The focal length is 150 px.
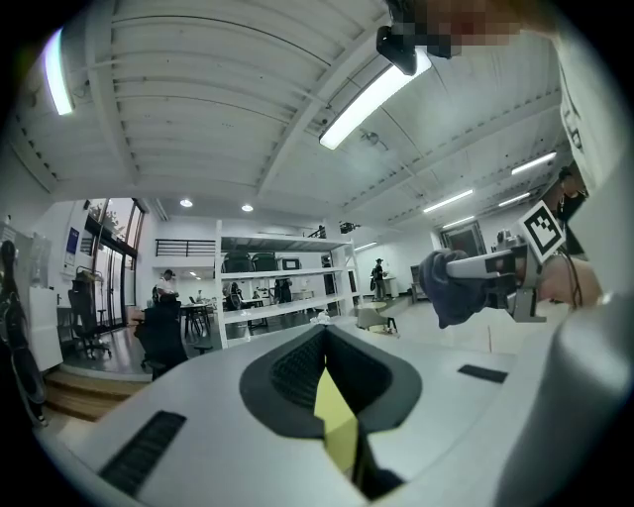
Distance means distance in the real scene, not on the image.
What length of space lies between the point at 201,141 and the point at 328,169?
1755 millimetres

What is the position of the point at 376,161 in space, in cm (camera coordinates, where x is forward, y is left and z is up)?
(203.0, -89.2, 141.5)

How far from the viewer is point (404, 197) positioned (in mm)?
3181

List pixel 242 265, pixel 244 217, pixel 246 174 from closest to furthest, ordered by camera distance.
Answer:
pixel 242 265, pixel 246 174, pixel 244 217

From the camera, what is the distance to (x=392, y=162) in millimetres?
2050

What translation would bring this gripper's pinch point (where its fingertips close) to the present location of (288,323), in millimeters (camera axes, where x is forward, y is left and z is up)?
(3722, 849, -1889)

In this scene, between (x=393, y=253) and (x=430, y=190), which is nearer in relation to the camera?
(x=430, y=190)

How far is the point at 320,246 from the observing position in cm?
241.0

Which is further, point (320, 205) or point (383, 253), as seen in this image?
point (383, 253)

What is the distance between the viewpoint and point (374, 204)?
3426 mm

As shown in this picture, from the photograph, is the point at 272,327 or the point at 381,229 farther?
the point at 381,229

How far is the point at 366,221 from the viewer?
12.741 feet

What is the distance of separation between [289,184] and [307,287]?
12.518 ft

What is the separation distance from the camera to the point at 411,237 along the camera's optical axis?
4888 millimetres

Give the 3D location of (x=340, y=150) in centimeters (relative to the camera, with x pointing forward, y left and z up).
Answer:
(176.8, -28.0, 138.4)

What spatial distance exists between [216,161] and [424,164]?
3.011m

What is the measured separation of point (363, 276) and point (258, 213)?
17.137ft

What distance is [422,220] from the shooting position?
15.069 feet

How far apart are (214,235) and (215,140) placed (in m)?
6.346

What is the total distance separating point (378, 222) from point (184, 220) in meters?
8.176

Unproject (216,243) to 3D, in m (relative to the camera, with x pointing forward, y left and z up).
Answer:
(1.306, 1.018, 0.095)

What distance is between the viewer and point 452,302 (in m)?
0.177

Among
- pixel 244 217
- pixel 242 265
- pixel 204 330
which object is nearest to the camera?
pixel 242 265

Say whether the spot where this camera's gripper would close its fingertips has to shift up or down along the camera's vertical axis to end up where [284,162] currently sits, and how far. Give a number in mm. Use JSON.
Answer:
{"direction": "up", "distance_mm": 1310}

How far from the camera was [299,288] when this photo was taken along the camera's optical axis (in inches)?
216.43

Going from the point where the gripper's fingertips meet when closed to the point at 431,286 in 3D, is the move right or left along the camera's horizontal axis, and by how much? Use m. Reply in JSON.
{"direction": "right", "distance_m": 0.174}

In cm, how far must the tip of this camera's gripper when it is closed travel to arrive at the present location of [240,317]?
152.5
